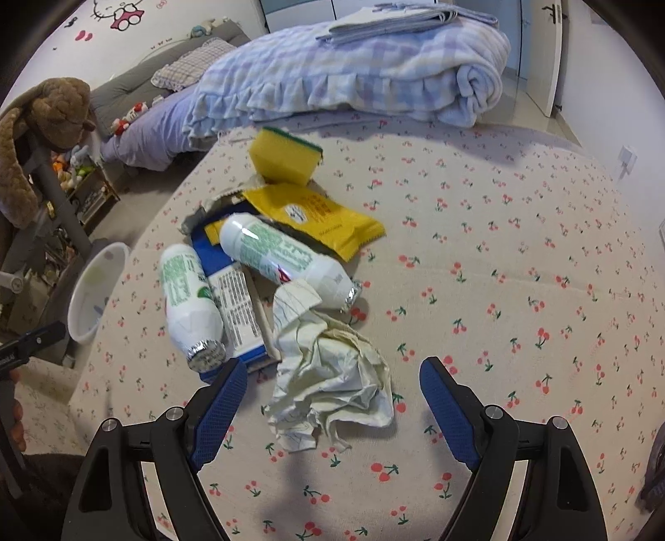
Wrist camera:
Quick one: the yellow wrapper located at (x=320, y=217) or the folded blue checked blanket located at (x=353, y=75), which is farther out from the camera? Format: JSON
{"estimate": "folded blue checked blanket"}

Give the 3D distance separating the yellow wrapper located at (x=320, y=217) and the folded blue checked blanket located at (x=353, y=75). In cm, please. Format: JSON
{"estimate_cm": 24.0}

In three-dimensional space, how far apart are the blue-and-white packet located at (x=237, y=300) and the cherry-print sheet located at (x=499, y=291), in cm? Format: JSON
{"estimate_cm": 20.3}

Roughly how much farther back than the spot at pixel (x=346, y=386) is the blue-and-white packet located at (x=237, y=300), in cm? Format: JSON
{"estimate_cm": 5.5}

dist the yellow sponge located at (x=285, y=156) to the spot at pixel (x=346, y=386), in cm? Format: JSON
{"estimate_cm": 18.2}

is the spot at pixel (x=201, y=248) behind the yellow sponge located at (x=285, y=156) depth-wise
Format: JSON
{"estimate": true}

